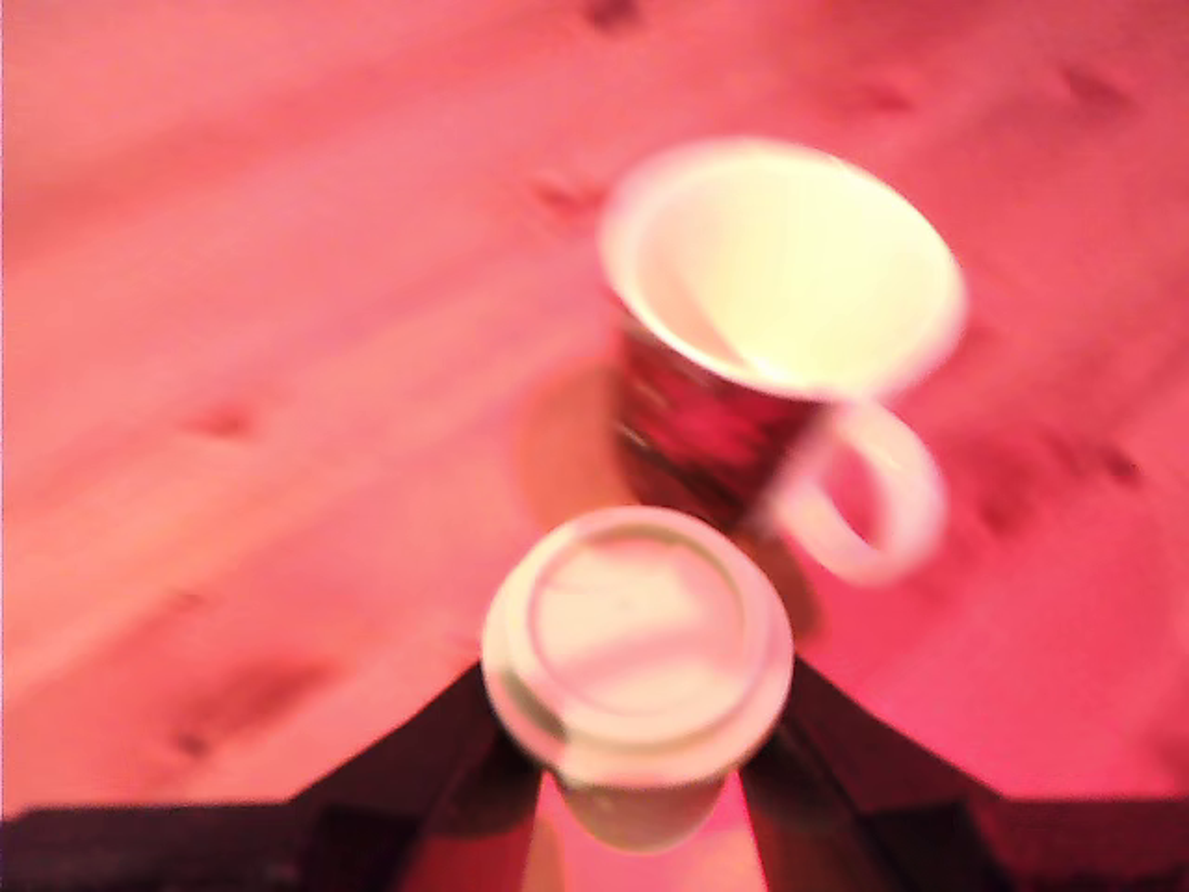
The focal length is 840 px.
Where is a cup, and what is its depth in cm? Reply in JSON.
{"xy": [638, 660], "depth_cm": 9.1}
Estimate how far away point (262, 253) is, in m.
0.290
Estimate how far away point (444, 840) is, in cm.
8.3
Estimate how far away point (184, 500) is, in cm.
23.6
